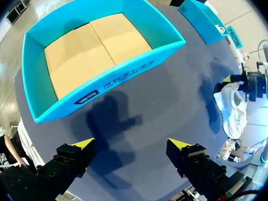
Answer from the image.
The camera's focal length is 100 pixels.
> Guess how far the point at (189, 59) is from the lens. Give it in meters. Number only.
0.358
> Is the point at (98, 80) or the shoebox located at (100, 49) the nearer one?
point at (98, 80)
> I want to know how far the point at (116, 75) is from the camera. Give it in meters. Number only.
0.180
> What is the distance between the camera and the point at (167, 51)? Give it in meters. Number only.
0.192
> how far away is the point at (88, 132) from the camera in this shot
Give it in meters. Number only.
0.262
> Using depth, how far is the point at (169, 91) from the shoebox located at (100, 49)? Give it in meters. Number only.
0.269
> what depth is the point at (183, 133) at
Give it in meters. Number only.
0.331
